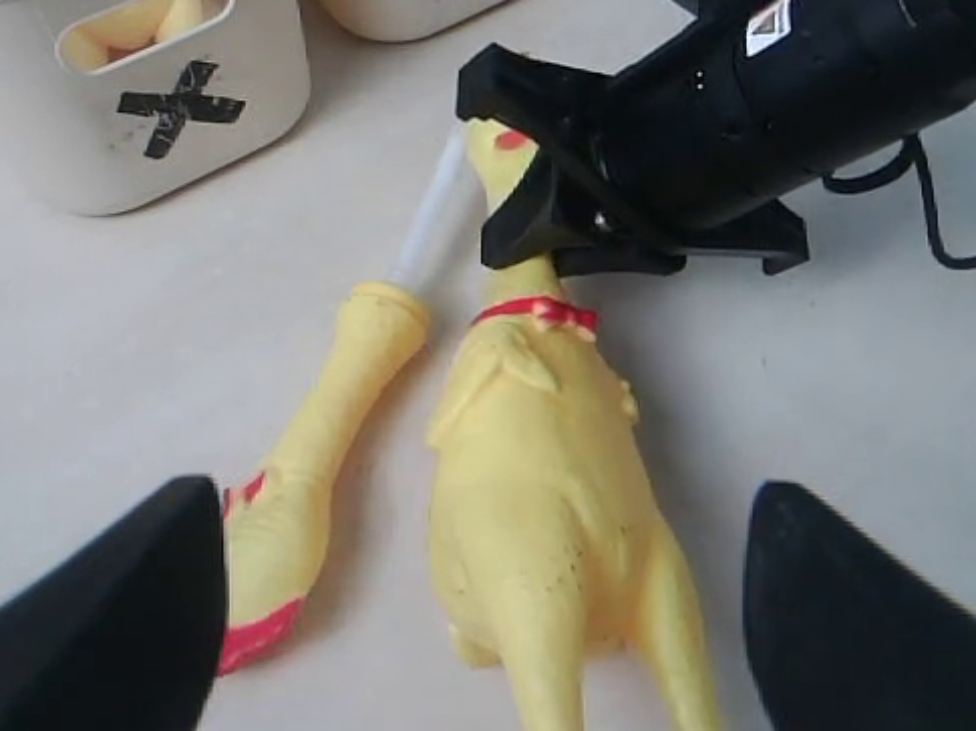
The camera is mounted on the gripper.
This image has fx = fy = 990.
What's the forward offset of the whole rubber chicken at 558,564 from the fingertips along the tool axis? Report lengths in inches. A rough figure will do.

6 in

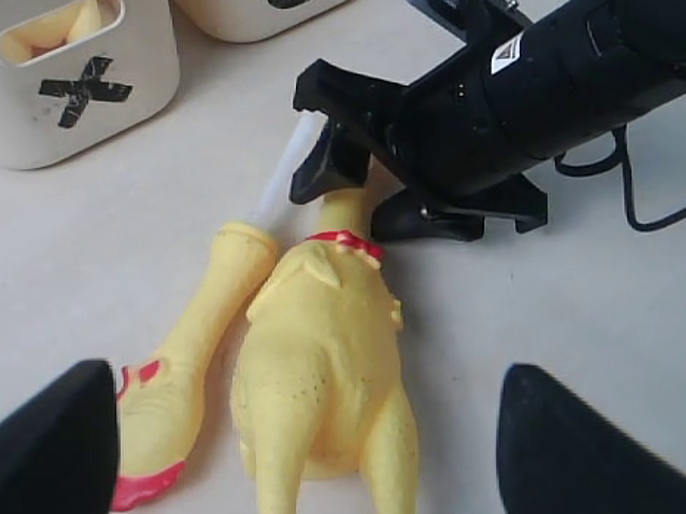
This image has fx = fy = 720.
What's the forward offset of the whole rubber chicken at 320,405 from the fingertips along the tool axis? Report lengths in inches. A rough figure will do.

7 in

